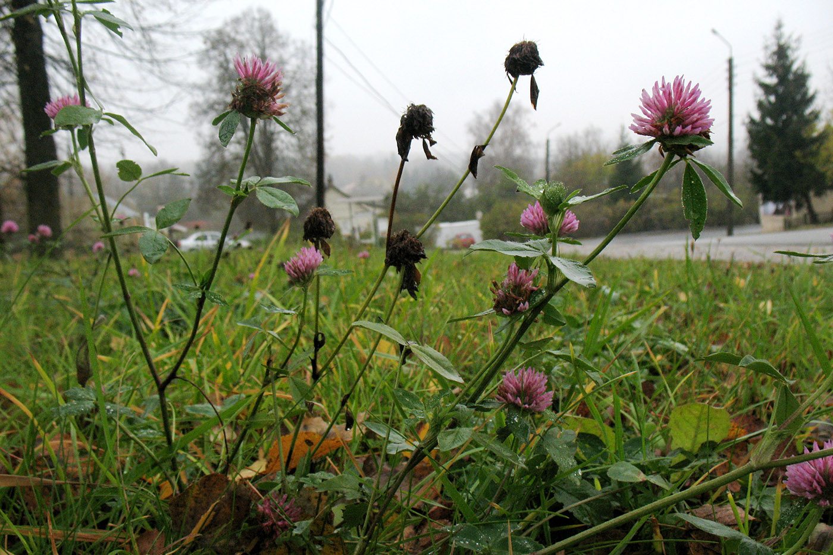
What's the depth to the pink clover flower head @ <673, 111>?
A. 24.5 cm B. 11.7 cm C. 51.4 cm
A. 24.5 cm
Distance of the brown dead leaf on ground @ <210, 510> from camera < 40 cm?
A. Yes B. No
A. Yes
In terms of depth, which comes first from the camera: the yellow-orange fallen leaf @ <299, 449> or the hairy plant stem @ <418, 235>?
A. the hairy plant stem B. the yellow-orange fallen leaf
A. the hairy plant stem
